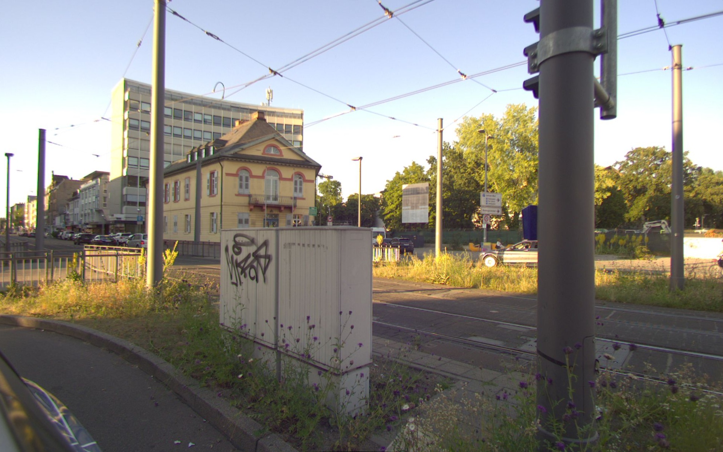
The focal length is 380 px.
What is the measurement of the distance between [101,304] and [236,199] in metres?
31.4

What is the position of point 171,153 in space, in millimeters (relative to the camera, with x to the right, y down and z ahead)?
(-33920, -12697, 68978)

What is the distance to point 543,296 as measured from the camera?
9301 mm

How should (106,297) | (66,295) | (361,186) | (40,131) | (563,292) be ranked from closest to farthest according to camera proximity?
(106,297)
(66,295)
(563,292)
(361,186)
(40,131)

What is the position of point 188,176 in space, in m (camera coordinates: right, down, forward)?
(-19.33, -5.42, 43.26)

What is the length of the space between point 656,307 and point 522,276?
5705mm

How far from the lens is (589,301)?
8677mm

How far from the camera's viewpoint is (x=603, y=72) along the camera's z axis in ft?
6.19

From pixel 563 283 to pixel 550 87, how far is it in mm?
11276

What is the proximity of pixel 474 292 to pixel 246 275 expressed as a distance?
8245 mm

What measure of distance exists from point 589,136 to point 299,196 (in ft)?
128

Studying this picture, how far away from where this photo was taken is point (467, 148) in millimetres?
60612

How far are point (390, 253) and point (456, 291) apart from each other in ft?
27.5

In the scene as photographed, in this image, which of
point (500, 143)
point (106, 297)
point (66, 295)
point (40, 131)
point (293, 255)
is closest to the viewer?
point (293, 255)

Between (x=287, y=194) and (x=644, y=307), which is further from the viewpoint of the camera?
(x=287, y=194)

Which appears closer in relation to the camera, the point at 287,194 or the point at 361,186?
the point at 361,186

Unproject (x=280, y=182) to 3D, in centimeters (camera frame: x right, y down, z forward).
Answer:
(-786, -427, 3908)

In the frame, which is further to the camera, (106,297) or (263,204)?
(263,204)

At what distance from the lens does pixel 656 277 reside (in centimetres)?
1240

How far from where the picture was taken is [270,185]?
38833 mm

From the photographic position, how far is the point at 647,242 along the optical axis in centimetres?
3645

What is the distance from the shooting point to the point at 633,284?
388 inches

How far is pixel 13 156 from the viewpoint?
15306 millimetres
